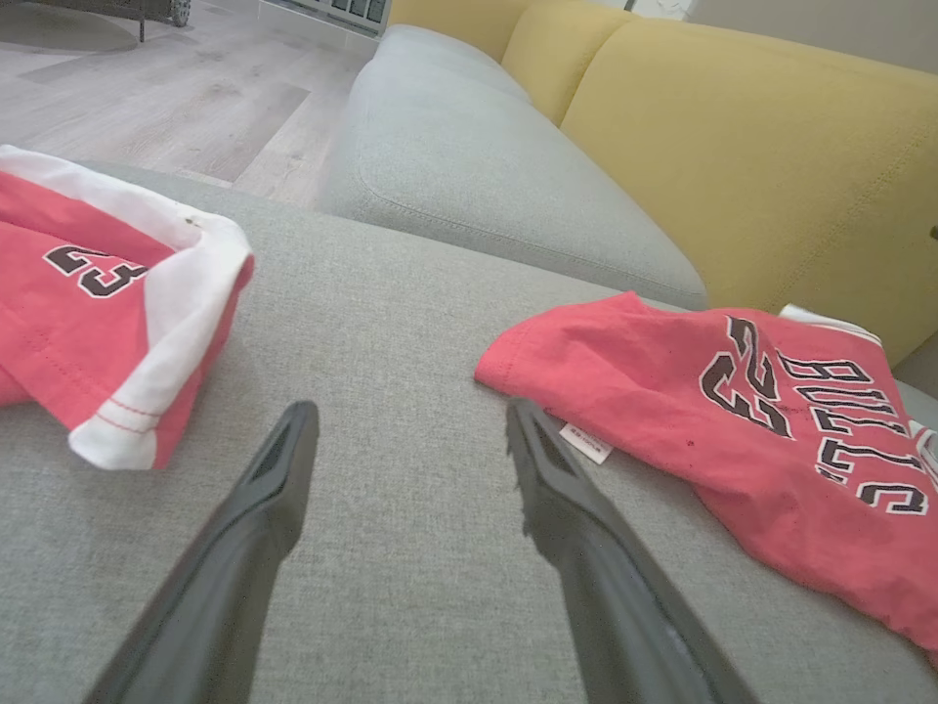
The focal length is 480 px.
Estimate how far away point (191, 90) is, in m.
1.694
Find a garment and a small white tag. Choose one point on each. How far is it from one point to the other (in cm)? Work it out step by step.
Garment: at (37, 285), depth ≈ 18.5 cm
Small white tag: at (597, 453), depth ≈ 24.7 cm
Gap in the image plane ≈ 25.7 cm
Depth gap = 24.7 - 18.5 = 6.2 cm
Total distance = √(gap in the image plane² + depth gap²) = √(25.7² + 6.2²) = 26.4 cm
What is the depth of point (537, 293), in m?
0.388
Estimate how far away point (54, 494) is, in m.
0.159
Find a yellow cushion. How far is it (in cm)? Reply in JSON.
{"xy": [562, 32], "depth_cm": 171.9}
